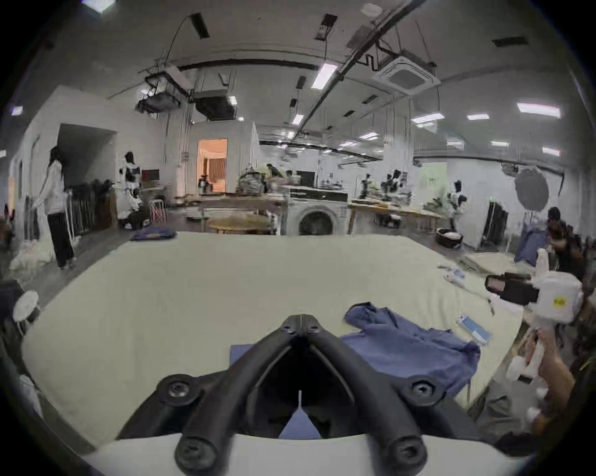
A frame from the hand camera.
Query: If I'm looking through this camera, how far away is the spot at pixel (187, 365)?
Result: Somewhere near 25.7 centimeters.
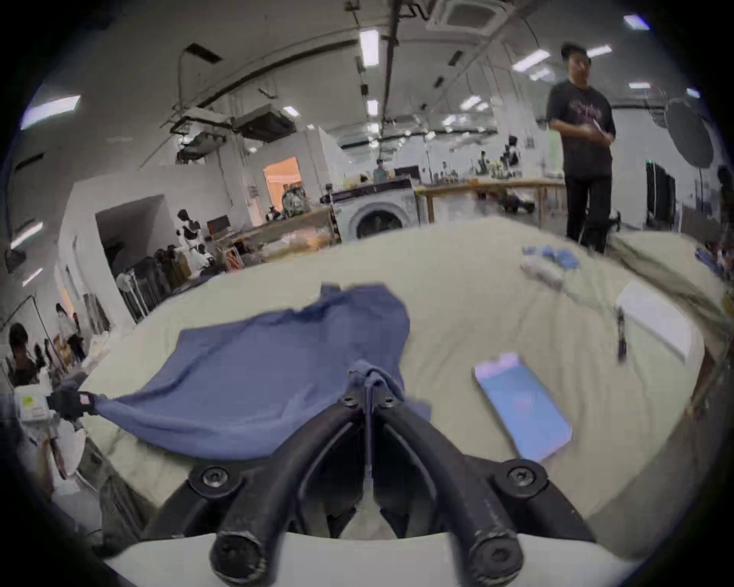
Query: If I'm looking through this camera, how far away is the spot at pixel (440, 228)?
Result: Somewhere near 95.4 centimeters.
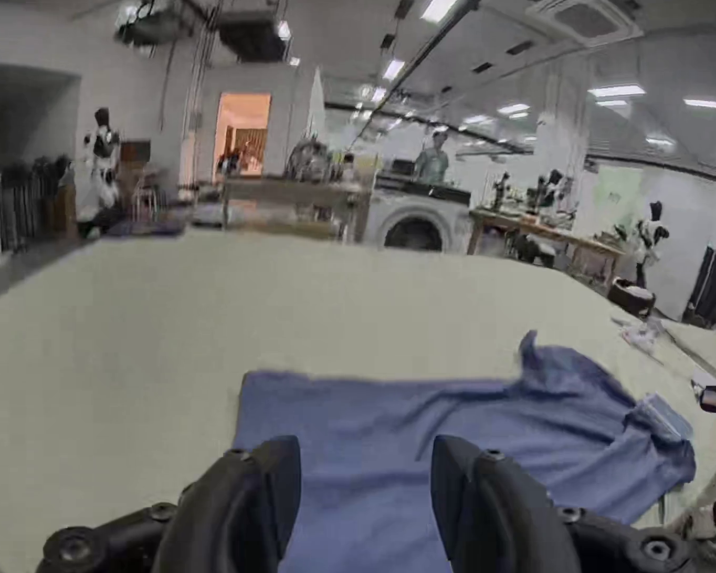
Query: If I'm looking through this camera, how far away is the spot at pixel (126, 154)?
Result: Somewhere near 368.7 centimeters.
